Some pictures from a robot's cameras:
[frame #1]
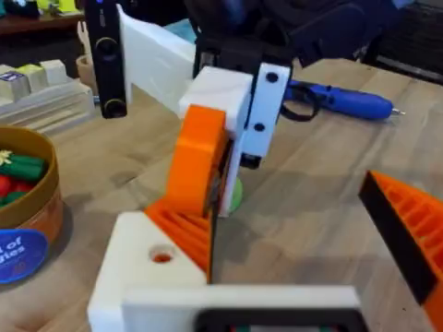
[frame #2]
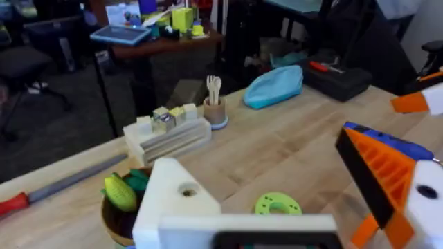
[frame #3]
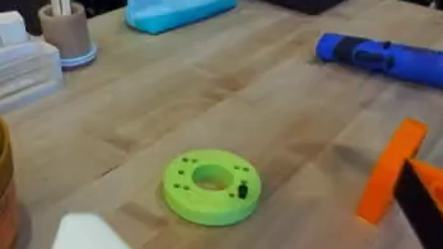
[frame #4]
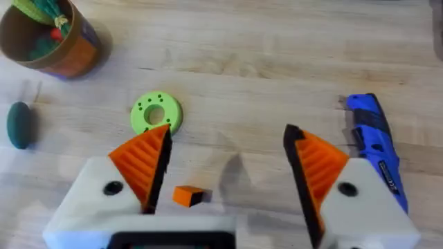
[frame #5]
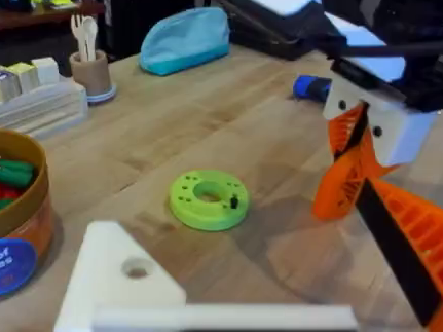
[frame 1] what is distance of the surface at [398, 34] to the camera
166.8 centimetres or so.

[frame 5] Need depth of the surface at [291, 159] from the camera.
52.4 centimetres or so.

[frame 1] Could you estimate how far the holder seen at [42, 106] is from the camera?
Its depth is about 49.1 centimetres.

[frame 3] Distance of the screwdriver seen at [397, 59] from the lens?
About 63.5 centimetres.

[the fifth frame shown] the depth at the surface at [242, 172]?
Depth: 48.6 centimetres.

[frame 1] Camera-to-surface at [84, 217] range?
Depth: 37.5 centimetres.

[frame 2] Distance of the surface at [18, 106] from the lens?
It's roughly 225.7 centimetres from the lens.

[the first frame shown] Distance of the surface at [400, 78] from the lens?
About 84.6 centimetres.

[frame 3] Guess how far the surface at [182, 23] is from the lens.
Estimated at 74.9 centimetres.

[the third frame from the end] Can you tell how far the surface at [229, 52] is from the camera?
Approximately 68.8 centimetres.

